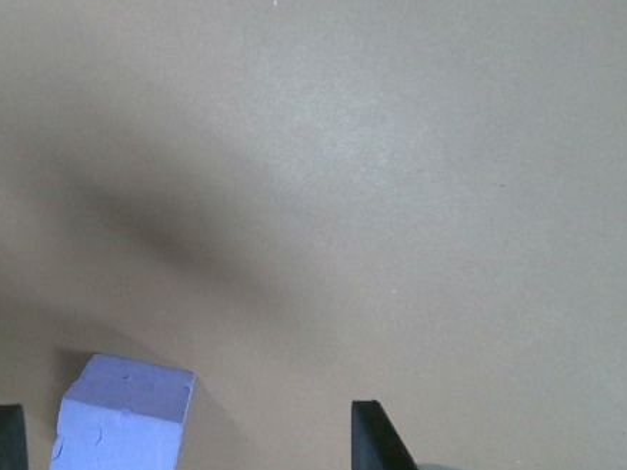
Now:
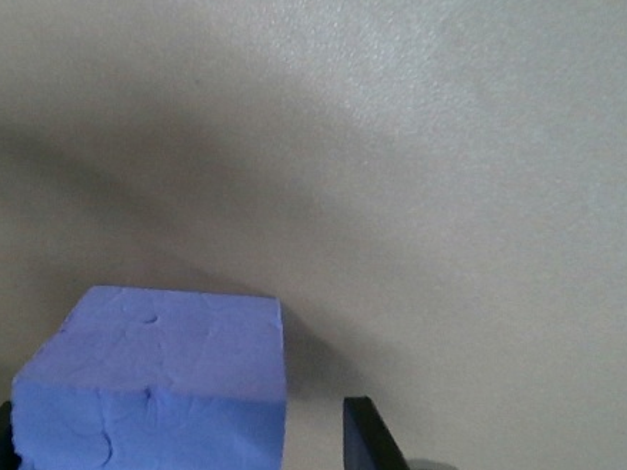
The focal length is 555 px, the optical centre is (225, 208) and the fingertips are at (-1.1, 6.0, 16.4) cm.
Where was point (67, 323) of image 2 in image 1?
[84, 373]
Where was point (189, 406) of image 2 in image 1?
[139, 420]
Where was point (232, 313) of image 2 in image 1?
[167, 378]
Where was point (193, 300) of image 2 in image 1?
[148, 369]
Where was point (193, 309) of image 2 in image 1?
[148, 373]
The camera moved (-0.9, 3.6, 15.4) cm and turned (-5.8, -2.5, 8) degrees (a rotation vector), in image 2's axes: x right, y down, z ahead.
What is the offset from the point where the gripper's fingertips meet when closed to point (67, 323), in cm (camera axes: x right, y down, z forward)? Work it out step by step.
In image 1: (84, 373)
Lens distortion: small
Without the rotation = (84, 373) rotated by (5.8, 2.5, -8) degrees = (132, 328)
Shift in x = 132 − 67 = 65 px
Pixels from centre = 132 − 225 = -93 px
Depth = (focal length × move right − pixels from centre × move ahead) / shift = (555 × (-0.9) − (-93) × 15.4) / 65 = (-499.5 − (-1432.2)) / 65 = 932.7 / 65 = 14.3 cm
Right of the camera = (x − centre x) × depth / focal length = (67 − 225) × 14.3 / 555 = -4.1 cm
Down from the camera = (y − centre y) × depth / focal length = (323 − 208) × 14.3 / 555 = 3.0 cm
From the fingertips = (right, down, depth) − fingertips = (-4.1, 3.0, 14.3) − (-1.1, 6.0, 16.4) = (-3.0, -3.0, -2.1) cm
If I closed now, would that point be between the fingertips? no
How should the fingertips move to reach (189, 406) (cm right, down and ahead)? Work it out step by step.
In image 1: (139, 420)
Lens distortion: too large to triangulate
Depth ≈ 11.6 cm
Right of the camera = (x − centre x) × depth / focal length = (189 − 225) × 11.6 / 555 = -0.8 cm
Down from the camera = (y − centre y) × depth / focal length = (406 − 208) × 11.6 / 555 = 4.1 cm
From the fingertips = (right, down, depth) − fingertips = (-0.8, 4.1, 11.6) − (-1.1, 6.0, 16.4) = (0.3, -1.9, -4.8) cm
If I closed now, would that point be between the fingertips? no
